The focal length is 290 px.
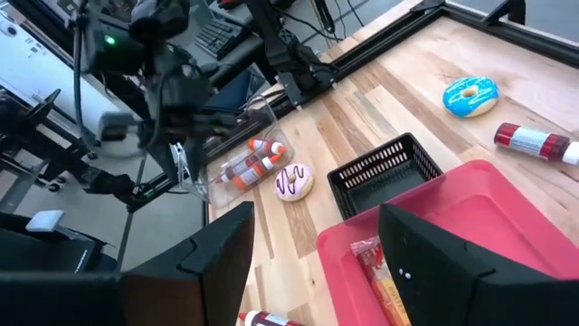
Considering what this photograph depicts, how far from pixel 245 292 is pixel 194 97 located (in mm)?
343

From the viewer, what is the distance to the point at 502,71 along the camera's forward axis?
0.53m

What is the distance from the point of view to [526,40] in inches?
20.95

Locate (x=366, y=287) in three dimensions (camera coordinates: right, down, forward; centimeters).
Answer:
(10.9, 17.3, 41.5)

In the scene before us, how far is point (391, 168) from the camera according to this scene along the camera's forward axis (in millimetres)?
521

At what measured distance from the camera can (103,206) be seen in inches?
120.96

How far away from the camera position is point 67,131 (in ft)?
11.85

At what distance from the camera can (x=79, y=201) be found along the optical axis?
3485 millimetres

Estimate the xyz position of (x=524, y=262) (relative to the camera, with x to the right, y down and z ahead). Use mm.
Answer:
(280, 116, 348)

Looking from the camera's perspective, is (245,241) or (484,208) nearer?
(245,241)

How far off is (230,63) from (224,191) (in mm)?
566

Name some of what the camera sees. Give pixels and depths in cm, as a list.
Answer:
- bin (470, 208): 41.2 cm
- lilac-frosted donut (294, 181): 58.4 cm

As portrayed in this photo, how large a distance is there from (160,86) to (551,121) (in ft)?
1.85

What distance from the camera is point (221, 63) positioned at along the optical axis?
1102mm

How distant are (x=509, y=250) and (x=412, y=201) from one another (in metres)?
0.12

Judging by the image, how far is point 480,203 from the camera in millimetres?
410

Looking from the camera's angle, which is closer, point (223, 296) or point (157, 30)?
point (223, 296)

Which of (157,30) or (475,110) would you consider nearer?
(157,30)
